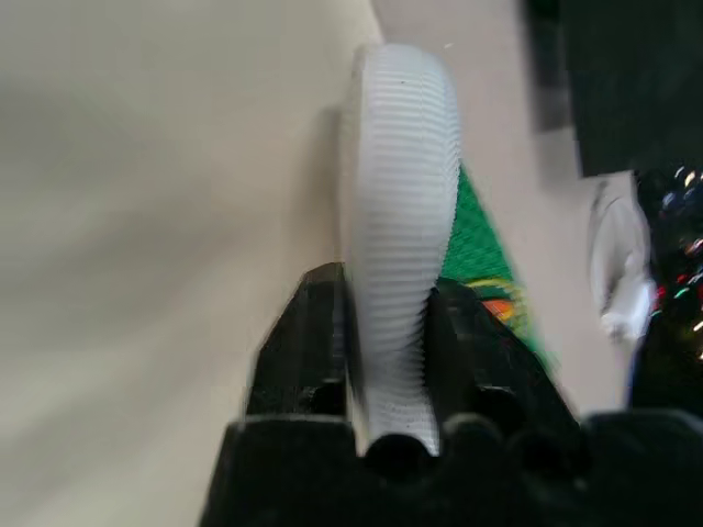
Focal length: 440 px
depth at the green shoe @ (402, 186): 77 mm.
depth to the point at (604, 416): 59 mm.
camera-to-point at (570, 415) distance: 65 mm.
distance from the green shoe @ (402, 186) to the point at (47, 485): 97 mm.
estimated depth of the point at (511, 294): 126 mm.
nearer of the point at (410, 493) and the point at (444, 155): The point at (410, 493).
